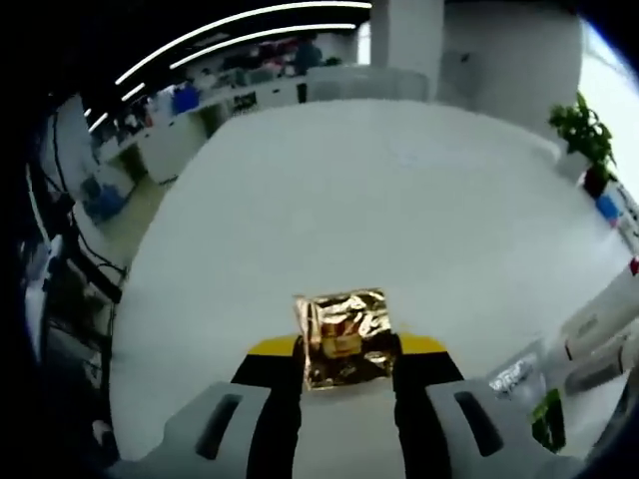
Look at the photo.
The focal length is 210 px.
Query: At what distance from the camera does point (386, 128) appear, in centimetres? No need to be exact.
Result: 45 cm
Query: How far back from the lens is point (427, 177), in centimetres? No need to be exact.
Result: 30 cm
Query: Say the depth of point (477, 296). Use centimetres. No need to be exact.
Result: 17 cm
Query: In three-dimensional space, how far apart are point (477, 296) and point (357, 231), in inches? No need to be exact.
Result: 6 in
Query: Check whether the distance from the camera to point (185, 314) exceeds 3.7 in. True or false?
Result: True
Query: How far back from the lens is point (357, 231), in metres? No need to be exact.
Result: 0.23 m
